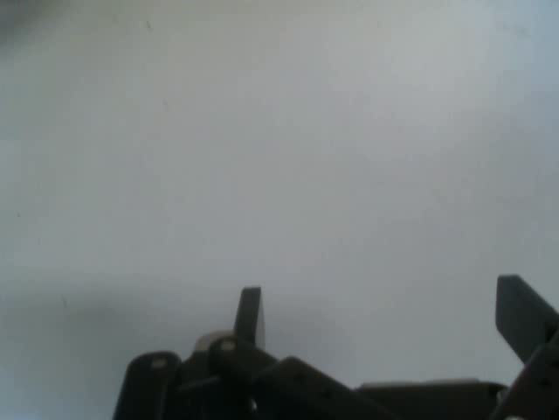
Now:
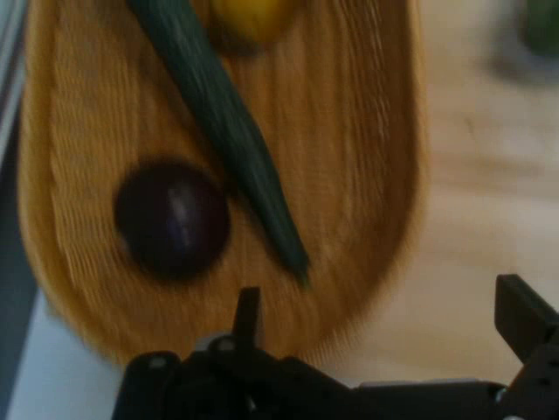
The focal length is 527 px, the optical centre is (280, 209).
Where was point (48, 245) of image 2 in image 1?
out of view
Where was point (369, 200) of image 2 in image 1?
out of view
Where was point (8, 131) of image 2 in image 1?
out of view
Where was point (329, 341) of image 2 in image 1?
out of view
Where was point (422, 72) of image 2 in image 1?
out of view
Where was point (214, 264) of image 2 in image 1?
out of view
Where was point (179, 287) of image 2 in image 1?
out of view
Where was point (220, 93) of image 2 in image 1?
out of view
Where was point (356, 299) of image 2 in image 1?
out of view
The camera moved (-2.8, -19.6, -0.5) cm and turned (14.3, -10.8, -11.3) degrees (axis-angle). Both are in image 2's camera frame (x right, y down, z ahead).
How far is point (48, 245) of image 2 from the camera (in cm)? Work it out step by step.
In image 1: out of view, so can't triangulate
Depth by eye ≈ 35.0 cm
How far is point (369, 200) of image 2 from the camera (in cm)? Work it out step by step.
In image 1: out of view, so can't triangulate
Depth by eye ≈ 36.5 cm
